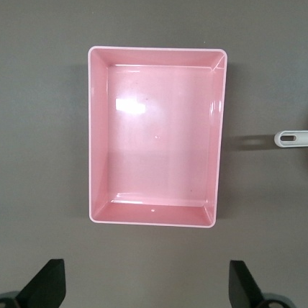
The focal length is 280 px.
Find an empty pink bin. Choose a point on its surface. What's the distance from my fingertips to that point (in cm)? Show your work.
Where the fingertips would meet: pixel (147, 276), depth ≈ 16.4 cm
Empty pink bin: pixel (155, 135), depth ≈ 60.5 cm
Ahead = object depth − fingertip depth = 60.5 − 16.4 = 44.1 cm
Right of the fingertips ≈ -0.9 cm
Down from the fingertips ≈ -14.0 cm
Total distance = √(ahead² + right² + down²) = √(44.1² + (-0.9)² + (-14.0)²) = 46.3 cm
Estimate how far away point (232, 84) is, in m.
0.584
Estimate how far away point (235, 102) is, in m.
0.589
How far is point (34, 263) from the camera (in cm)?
65.9
